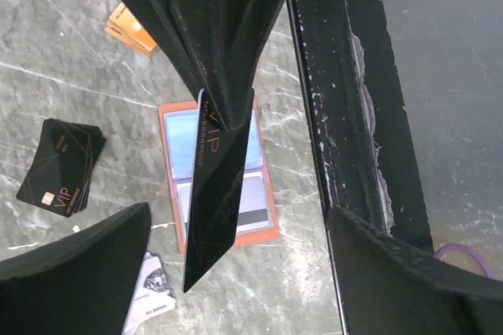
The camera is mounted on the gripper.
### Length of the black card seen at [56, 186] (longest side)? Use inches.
It's about 3.4 inches long.

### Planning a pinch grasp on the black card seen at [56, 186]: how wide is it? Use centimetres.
Around 5.6 centimetres across.

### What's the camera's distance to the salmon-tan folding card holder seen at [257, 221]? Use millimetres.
360 millimetres or so.

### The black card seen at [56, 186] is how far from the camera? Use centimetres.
Looks like 33.1 centimetres.

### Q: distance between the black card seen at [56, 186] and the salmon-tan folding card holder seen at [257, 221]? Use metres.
approx 0.201 metres

